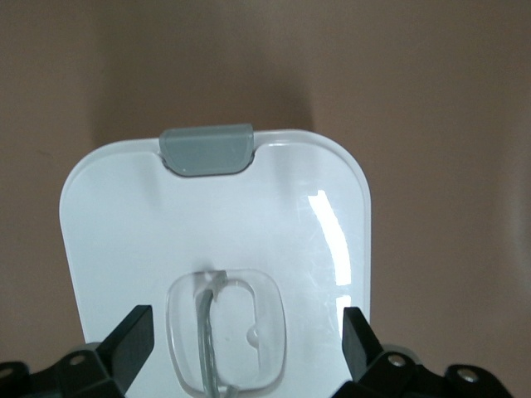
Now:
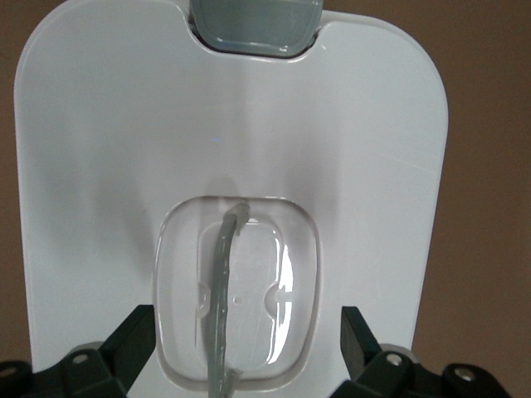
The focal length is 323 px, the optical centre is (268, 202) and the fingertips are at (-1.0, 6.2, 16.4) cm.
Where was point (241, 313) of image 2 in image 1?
[231, 346]
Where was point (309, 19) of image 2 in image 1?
[245, 146]
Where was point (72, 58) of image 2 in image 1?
[92, 196]
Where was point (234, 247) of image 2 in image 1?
[218, 302]
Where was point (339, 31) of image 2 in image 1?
[270, 149]
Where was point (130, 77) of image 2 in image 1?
[130, 203]
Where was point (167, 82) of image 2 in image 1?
[155, 202]
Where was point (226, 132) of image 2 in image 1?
[201, 228]
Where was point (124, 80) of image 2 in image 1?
[126, 205]
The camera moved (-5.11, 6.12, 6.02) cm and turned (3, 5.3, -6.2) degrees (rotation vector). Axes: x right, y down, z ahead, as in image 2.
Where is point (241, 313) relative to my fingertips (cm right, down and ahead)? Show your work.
Match in image 1: (231, 346)
Lens distortion: small
Corrected for the turn = (231, 346) rotated by (-3, -5.3, 6.2) degrees = (182, 363)
Parallax in x = 182 - 241 = -59 px
Pixels from centre = 182 - 268 = -86 px
Depth = (focal length * move right - pixels from centre * move ahead) / parallax = (323 * (-5.11) - (-86) * 6.02) / (-59) = (-1650.53 - (-517.72)) / (-59) = -1132.81 / (-59) = 19.2 cm
Right of the camera = (x - centre x) * depth / focal length = (241 - 268) * 19.2 / 323 = -1.6 cm
Down from the camera = (y - centre y) * depth / focal length = (313 - 202) * 19.2 / 323 = 6.6 cm
Offset = (right, down, depth) - fingertips = (-1.6, 6.6, 19.2) - (-1.0, 6.2, 16.4) = (-0.6, 0.4, 2.8) cm
Between the fingers? no
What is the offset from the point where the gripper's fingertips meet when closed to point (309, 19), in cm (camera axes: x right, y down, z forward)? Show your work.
Match in image 1: (245, 146)
Lens distortion: small
Corrected for the turn = (245, 146) rotated by (-3, -5.3, 6.2) degrees = (220, 159)
Parallax in y = 159 - 19 = 140 px
Pixels from centre = 159 - 202 = -43 px
Depth = (focal length * move down - pixels from centre * move ahead) / parallax = (323 * 6.12 - (-43) * 6.02) / 140 = (1976.76 - (-258.86)) / 140 = 2235.62 / 140 = 16.0 cm
Right of the camera = (x - centre x) * depth / focal length = (309 - 268) * 16.0 / 323 = 2.0 cm
Down from the camera = (y - centre y) * depth / focal length = (19 - 202) * 16.0 / 323 = -9.1 cm
Offset = (right, down, depth) - fingertips = (2.0, -9.1, 16.0) - (-1.0, 6.2, 16.4) = (3.0, -15.3, -0.4) cm
Between the fingers? no
